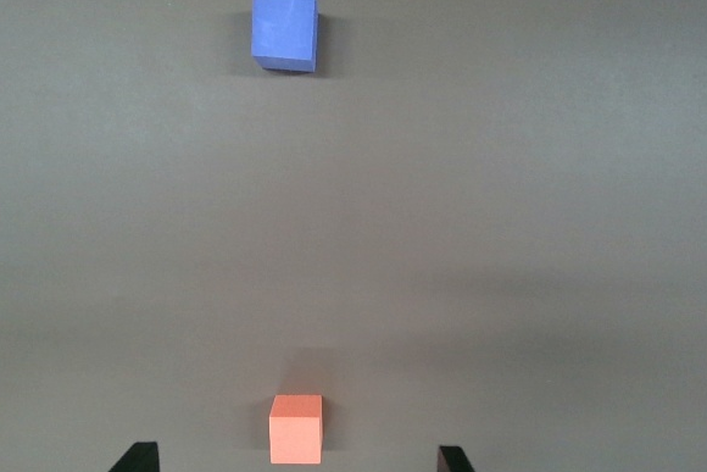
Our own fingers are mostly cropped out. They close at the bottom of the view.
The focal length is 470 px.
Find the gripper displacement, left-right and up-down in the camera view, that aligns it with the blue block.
0.032 m left / 0.279 m up
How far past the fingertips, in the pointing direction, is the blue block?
around 0.322 m
